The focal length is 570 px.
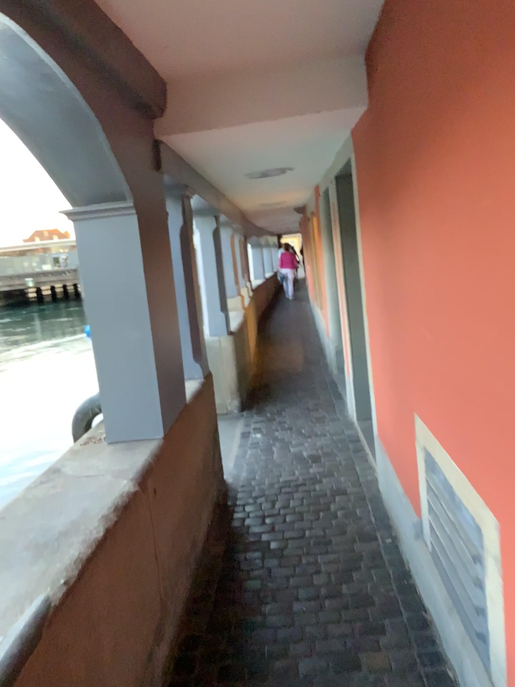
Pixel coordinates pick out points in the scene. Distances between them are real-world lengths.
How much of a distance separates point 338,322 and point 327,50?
2562 millimetres

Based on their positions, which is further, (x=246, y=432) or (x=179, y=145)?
(x=246, y=432)

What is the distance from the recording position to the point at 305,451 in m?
4.10

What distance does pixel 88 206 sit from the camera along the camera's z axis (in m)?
2.20

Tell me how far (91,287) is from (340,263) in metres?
2.66

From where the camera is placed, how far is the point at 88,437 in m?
2.44

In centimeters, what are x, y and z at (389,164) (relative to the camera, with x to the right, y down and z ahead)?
(47, -62, 206)

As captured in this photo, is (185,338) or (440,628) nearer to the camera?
(440,628)

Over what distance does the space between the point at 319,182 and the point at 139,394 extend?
3.07 m

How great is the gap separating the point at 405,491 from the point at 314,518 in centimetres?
69

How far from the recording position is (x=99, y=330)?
2.34 m

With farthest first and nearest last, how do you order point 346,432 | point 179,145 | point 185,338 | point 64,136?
point 346,432
point 185,338
point 179,145
point 64,136

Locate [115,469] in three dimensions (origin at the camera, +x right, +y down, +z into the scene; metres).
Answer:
(-0.51, 0.48, 2.07)

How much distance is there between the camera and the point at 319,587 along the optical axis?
2.44 meters

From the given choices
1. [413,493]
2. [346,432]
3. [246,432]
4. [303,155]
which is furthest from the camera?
[246,432]

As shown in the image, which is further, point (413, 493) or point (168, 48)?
point (413, 493)

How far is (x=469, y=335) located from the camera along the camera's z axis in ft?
4.49

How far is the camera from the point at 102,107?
6.31ft

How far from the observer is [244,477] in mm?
3779

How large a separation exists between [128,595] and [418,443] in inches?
44.9

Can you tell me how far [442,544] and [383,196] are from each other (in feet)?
4.20

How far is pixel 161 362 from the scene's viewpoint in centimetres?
241

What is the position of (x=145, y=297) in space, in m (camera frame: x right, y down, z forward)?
(-0.45, -0.16, 2.35)
